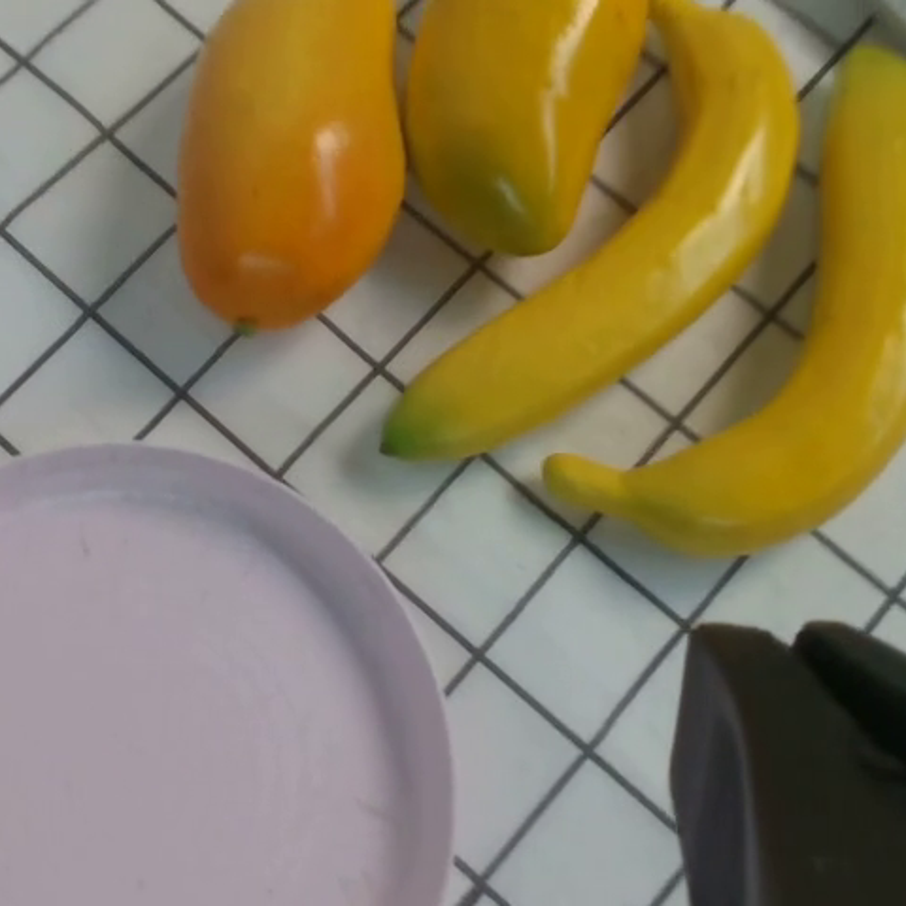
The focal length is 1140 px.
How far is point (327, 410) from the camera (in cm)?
33.6
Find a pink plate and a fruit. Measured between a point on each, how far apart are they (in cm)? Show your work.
Pink plate: pixel (119, 680), depth: about 32.0 cm
Fruit: pixel (291, 146), depth: about 29.6 cm
Difference in the image plane: about 15.1 cm
Depth difference = 32.0 - 29.6 = 2.4 cm
Total distance = sqrt(difference in the image plane^2 + depth difference^2) = sqrt(15.1^2 + 2.4^2) = 15.3 cm
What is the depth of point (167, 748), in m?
0.316
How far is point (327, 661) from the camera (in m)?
0.318
